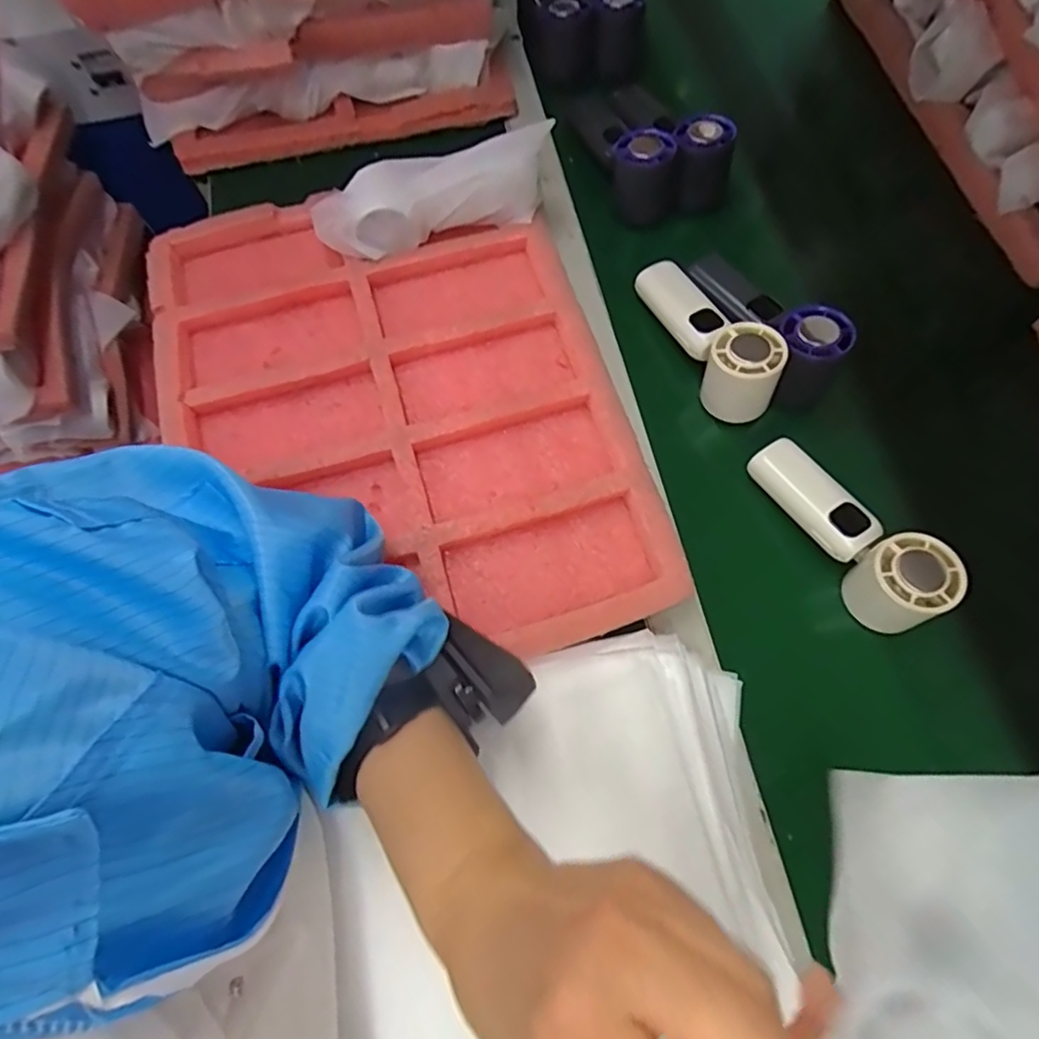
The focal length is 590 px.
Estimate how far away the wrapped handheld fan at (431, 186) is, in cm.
49.6
